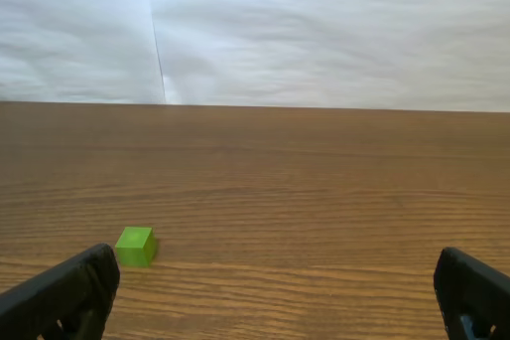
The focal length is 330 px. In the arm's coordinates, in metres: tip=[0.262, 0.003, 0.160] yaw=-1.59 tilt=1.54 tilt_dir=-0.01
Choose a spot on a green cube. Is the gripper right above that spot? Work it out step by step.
Green cube: at (135, 247)
Going straight down, the gripper lands: below the picture
Gap right in the picture ≈ -0.132 m
Gap up in the picture ≈ 0.148 m
Picture right, in the arm's axes = (cos(yaw), sin(yaw)) = (cos(-1.59), sin(-1.59)) = (-0.019, -1.000)
Picture up, in the arm's axes = (-sin(yaw), cos(yaw)) = (1.000, -0.019)
Move = gap right · picture right + gap up · picture up = -0.132 · (-0.019, -1.000) + 0.148 · (1.000, -0.019) = (0.151, 0.129) m
Target = tip + move = (0.262, 0.003) + (0.151, 0.129) = (0.413, 0.132) m
Length of the move = √(0.151² + 0.129²) = 0.199 m
Lined up (within 0.02 m)? 0.199 ≥ 0.02, so no
